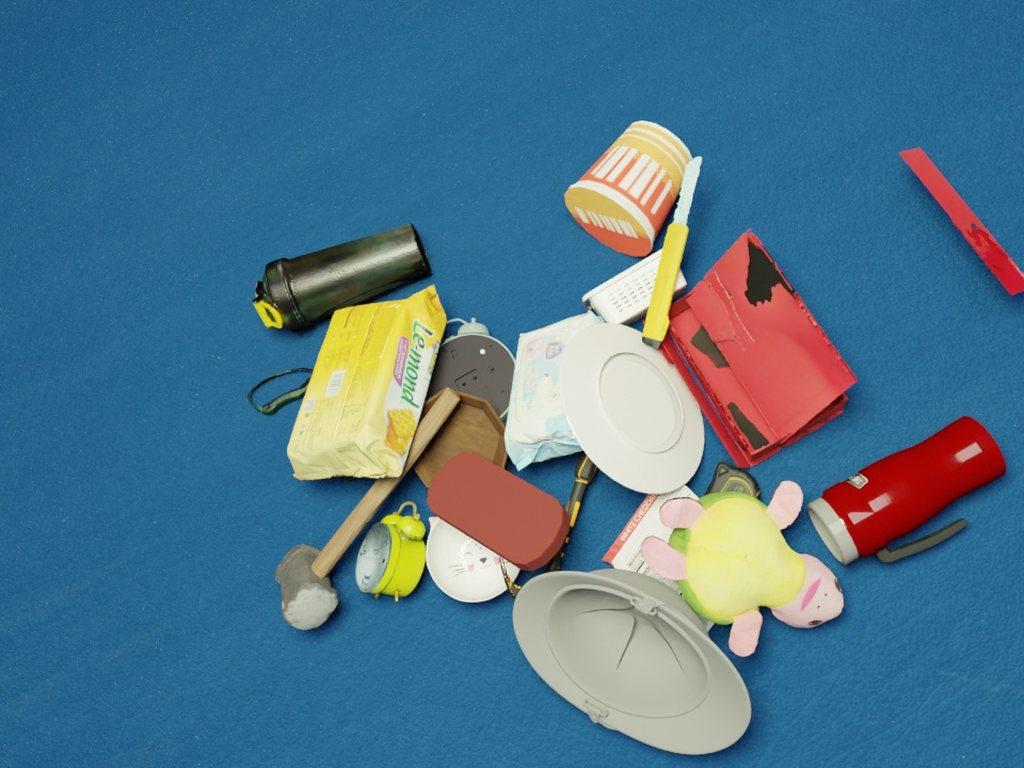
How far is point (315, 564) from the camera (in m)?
1.11
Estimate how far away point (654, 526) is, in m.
1.09
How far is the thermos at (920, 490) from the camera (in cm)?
106.7
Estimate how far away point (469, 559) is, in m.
1.12
